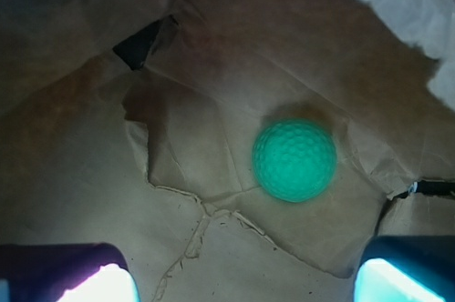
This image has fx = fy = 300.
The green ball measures 38mm across.
